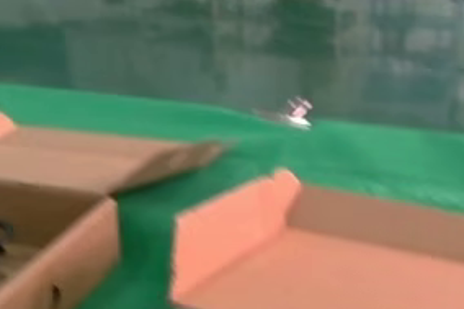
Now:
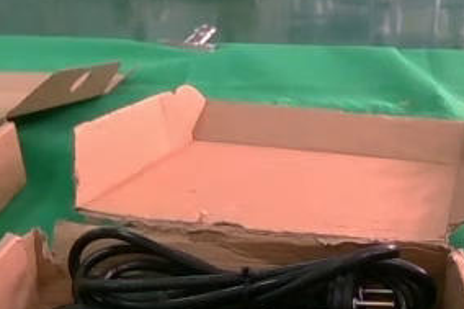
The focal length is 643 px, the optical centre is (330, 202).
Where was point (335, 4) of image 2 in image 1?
[414, 66]
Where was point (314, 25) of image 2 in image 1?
[392, 85]
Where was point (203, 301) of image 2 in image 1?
out of view
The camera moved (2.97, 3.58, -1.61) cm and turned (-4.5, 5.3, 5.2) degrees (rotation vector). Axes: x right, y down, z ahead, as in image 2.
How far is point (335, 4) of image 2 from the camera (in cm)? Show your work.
Match in image 1: (414, 66)
Lens distortion: small
With the camera's turn undone = (414, 66) rotated by (4.5, -5.3, -5.2) degrees = (340, 9)
Disparity in x = 340 - 335 = 5 px, too small to triangulate
Depth: about 303.6 cm
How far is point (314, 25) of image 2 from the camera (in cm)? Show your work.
Match in image 1: (392, 85)
Lens distortion: small
With the camera's turn undone = (392, 85) rotated by (4.5, -5.3, -5.2) degrees = (320, 30)
Disparity in x = 320 - 314 = 6 px, too small to triangulate
Depth: about 281.9 cm
